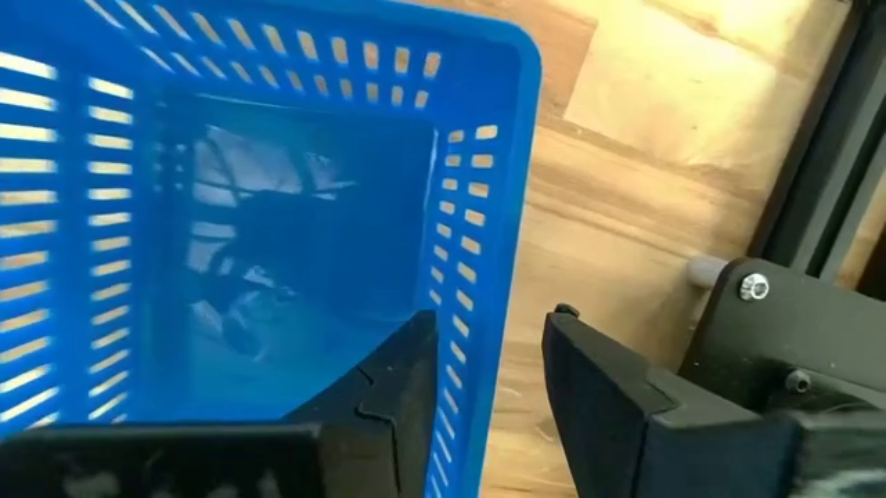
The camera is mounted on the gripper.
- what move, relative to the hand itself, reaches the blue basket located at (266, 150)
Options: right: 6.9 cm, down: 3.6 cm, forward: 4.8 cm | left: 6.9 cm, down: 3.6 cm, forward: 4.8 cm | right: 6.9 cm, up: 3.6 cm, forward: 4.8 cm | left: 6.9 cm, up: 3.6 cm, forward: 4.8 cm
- left: 6.9 cm, up: 3.6 cm, forward: 4.8 cm
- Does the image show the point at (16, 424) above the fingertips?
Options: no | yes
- no
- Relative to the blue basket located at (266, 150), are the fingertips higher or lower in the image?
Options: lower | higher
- lower
